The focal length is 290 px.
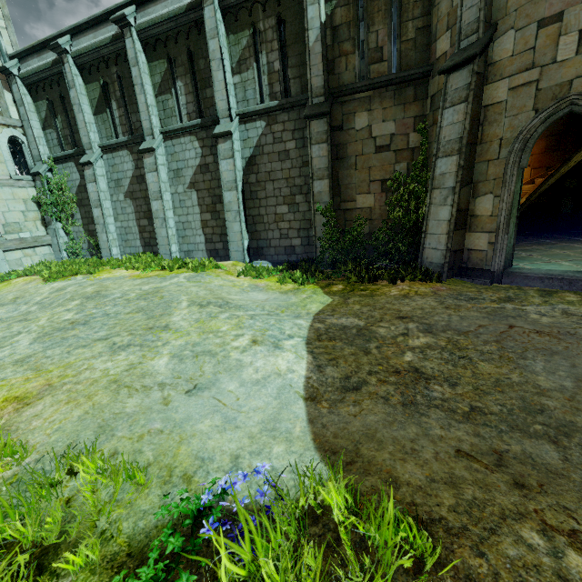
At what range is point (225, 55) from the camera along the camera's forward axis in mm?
10391

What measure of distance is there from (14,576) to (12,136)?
1953 centimetres

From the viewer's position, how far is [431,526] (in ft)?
6.25

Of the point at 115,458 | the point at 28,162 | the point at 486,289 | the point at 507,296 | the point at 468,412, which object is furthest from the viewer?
the point at 28,162

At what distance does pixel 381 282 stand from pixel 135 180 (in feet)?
39.6

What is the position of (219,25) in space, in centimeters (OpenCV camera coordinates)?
(-246, -914, 1004)

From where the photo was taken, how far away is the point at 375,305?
653 cm

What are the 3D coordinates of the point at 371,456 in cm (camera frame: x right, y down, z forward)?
(70, 144, 255)

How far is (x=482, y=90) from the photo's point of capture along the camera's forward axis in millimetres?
7137

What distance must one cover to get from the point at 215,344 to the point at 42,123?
698 inches

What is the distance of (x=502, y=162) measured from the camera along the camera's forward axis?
706 centimetres

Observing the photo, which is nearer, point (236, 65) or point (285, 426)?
point (285, 426)

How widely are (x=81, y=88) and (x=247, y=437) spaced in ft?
55.6

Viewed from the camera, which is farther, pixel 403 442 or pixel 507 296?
pixel 507 296

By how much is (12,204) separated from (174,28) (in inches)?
446

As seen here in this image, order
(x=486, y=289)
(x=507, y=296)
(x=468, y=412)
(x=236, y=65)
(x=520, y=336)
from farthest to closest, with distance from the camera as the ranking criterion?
(x=236, y=65) > (x=486, y=289) > (x=507, y=296) > (x=520, y=336) > (x=468, y=412)

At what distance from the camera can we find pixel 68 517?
2.20 m

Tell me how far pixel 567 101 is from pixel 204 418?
9036 millimetres

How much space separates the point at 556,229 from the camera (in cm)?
1351

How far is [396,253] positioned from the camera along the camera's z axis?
984 cm

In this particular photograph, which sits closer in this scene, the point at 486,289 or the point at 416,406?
the point at 416,406

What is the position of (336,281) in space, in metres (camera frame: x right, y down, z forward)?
(1.37, -0.29, 8.71)

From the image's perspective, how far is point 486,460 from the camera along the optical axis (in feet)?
8.36
